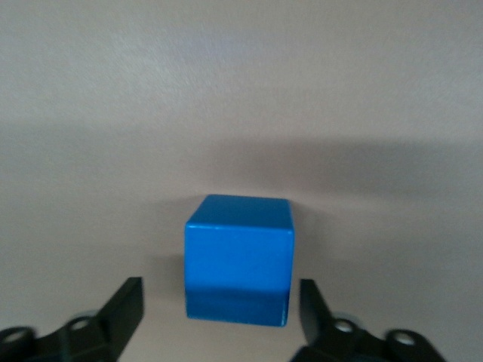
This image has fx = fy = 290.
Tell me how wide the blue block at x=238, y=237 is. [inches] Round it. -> 2in
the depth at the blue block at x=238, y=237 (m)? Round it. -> 0.13m
